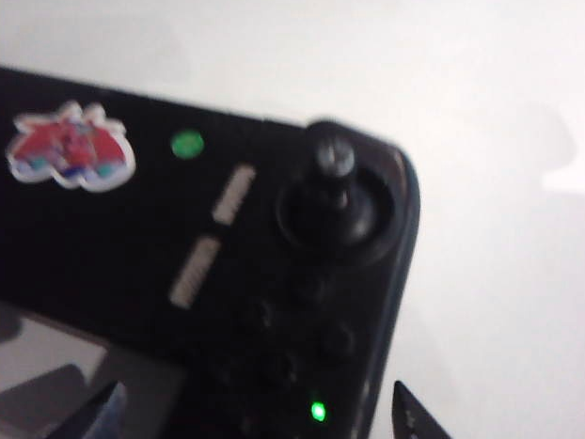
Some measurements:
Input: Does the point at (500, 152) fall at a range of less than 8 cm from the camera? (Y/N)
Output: N
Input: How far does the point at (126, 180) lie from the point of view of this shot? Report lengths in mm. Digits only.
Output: 131
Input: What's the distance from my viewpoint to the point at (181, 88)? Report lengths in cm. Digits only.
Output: 19.2
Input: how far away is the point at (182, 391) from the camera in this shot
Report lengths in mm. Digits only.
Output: 87
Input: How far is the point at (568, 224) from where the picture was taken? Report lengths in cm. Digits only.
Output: 13.9
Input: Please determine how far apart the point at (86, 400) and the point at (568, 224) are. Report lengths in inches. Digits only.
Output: 6.3
